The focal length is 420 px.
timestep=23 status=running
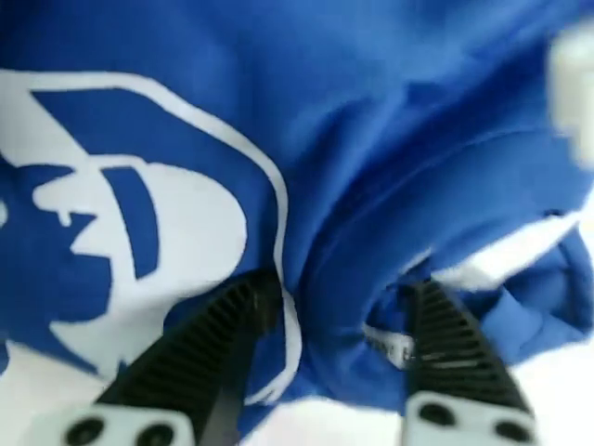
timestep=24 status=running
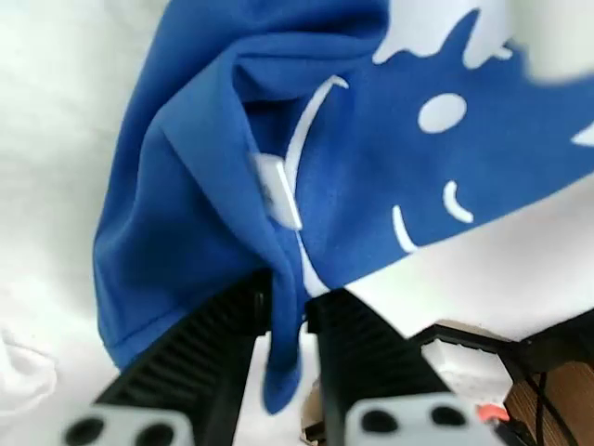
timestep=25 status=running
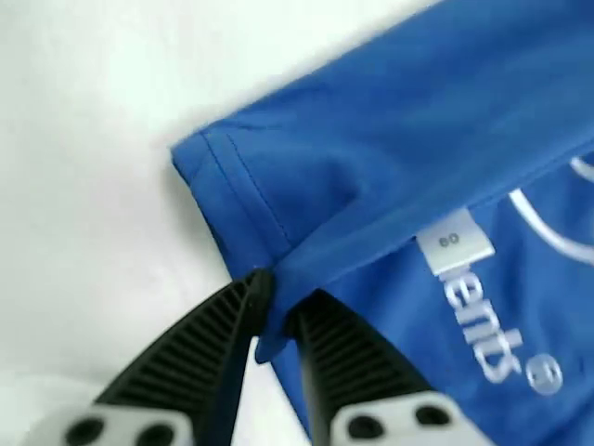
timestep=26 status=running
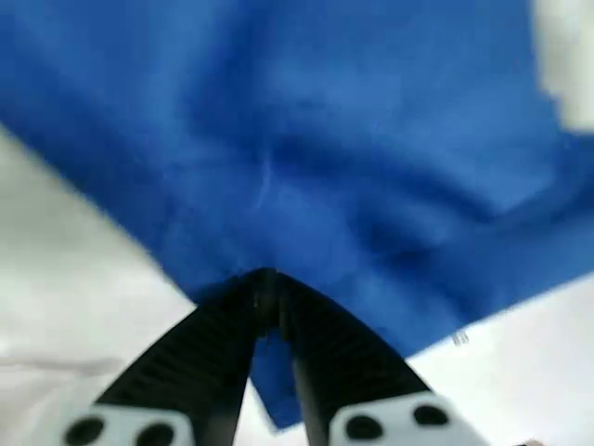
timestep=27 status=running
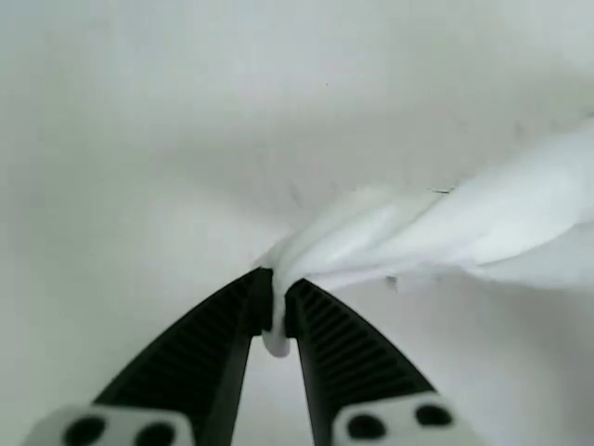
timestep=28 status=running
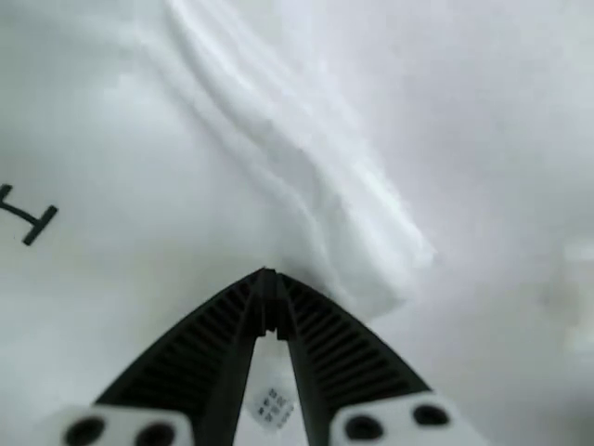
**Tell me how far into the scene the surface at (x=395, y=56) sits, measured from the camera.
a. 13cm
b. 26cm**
a. 13cm

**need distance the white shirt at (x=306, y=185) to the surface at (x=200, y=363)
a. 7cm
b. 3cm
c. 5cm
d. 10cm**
a. 7cm

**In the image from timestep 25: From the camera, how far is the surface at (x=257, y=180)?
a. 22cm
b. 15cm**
b. 15cm

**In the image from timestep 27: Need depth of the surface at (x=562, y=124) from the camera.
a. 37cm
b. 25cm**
b. 25cm

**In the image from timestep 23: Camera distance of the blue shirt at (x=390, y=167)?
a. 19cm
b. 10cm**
b. 10cm

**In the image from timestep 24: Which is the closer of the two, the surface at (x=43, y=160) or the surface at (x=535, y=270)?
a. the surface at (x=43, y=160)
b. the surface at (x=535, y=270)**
a. the surface at (x=43, y=160)

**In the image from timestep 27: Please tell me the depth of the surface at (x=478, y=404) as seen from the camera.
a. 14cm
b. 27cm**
b. 27cm

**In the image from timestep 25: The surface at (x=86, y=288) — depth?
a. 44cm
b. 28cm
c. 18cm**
c. 18cm

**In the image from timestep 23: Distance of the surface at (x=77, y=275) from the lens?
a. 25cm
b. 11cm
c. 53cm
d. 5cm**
b. 11cm

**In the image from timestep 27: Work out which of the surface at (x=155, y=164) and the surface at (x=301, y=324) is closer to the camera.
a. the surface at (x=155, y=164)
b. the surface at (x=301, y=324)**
b. the surface at (x=301, y=324)

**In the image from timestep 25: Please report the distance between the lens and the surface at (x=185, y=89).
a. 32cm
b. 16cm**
b. 16cm

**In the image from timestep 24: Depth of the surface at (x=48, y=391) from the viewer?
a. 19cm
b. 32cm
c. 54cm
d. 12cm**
a. 19cm

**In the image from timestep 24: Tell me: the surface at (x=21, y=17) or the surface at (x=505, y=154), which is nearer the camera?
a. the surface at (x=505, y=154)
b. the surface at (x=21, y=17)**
b. the surface at (x=21, y=17)

